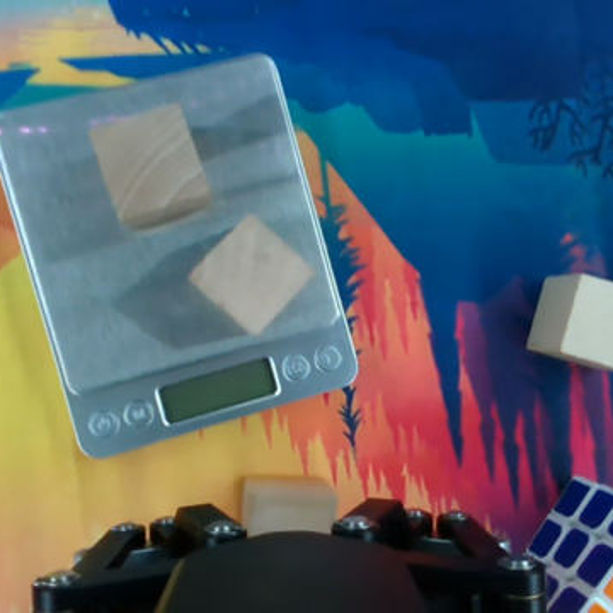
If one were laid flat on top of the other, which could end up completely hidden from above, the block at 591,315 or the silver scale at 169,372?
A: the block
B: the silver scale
A: the block
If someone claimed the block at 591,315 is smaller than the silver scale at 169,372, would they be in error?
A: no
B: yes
A: no
